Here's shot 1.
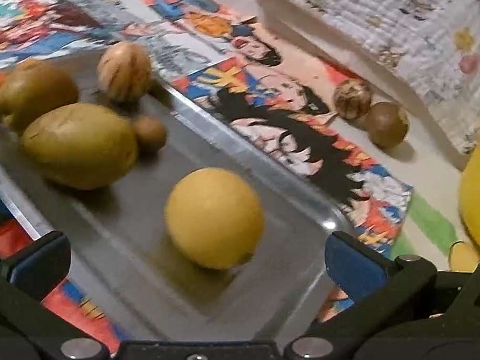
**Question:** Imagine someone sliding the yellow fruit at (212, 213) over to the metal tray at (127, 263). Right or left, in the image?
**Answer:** Left.

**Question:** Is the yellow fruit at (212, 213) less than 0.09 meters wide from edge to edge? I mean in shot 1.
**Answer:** Yes.

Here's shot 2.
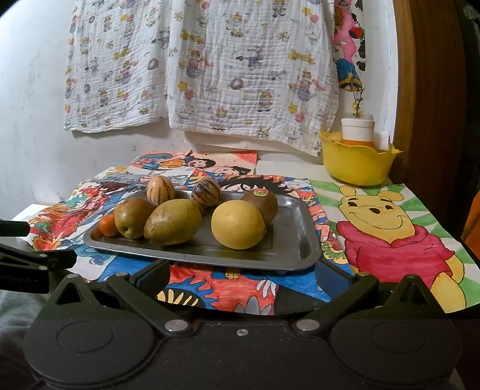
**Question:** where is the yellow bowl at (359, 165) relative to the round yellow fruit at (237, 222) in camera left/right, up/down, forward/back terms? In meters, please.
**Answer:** Right 0.253 meters, then up 0.104 meters, then forward 0.185 meters.

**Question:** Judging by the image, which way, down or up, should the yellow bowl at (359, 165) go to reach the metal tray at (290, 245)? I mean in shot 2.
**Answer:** Down.

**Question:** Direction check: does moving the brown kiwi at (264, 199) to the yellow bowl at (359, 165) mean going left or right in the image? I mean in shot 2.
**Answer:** Right.

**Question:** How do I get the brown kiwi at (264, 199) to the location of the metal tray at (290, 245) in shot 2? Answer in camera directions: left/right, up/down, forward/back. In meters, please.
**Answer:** Right 0.032 meters, then down 0.057 meters, then back 0.018 meters.

